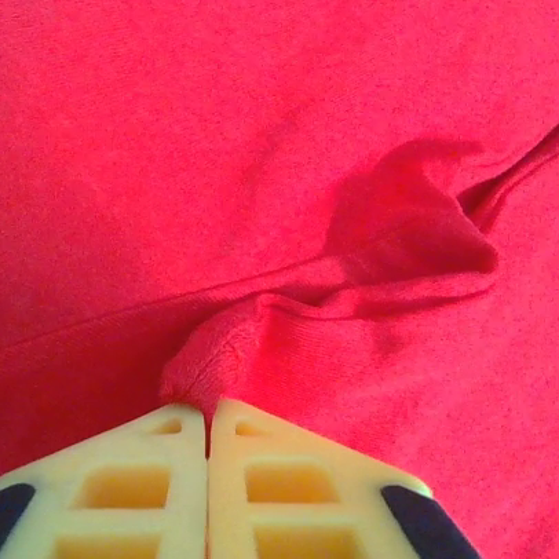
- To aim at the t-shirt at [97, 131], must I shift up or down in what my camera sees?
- Up
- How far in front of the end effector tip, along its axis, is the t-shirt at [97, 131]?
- 40 mm
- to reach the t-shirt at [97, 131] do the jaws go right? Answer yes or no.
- No
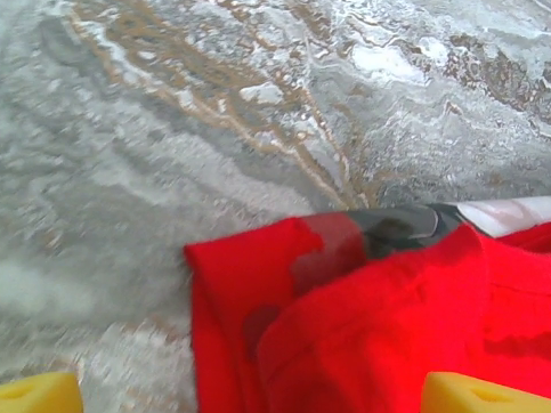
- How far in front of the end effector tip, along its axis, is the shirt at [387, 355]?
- 18 mm
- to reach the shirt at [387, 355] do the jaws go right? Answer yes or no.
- Yes
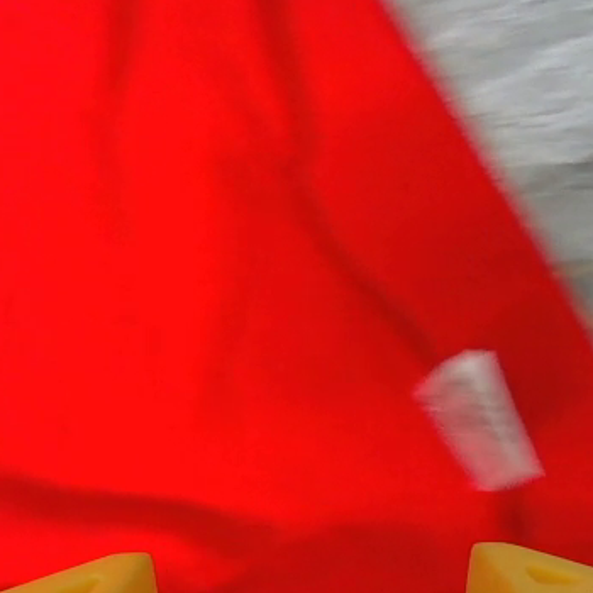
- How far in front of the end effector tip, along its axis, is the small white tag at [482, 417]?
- 80 mm
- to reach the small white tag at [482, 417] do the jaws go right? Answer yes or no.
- Yes
